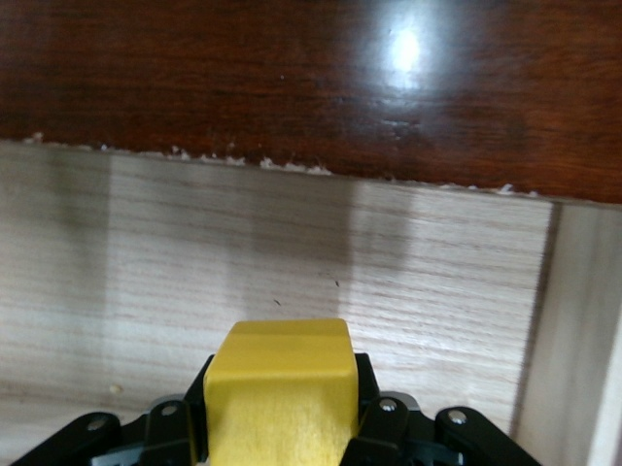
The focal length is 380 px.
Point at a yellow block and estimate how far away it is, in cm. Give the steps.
Pixel: (282, 381)
Edges: (204, 392), (357, 392)
Size in the image = 357 − 204 = 153 px
Physical size ≈ 4.7 cm
Distance from the camera = focal length × physical size / size in the image = 380 × 4.7 / 153 = 11.7 cm
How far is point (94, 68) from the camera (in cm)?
12.2
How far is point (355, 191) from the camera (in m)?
0.200
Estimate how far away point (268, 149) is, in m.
0.120
